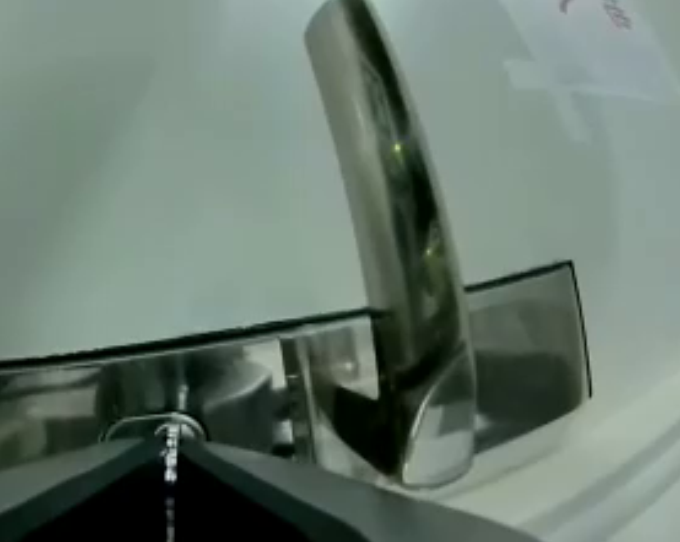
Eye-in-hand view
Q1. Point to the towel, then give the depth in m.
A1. towel not visible

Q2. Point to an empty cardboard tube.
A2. no empty cardboard tube in this image

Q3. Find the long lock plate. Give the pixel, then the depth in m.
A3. (47,400), 0.102 m

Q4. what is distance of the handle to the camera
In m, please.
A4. 0.090 m

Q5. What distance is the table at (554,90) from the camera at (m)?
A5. not in frame

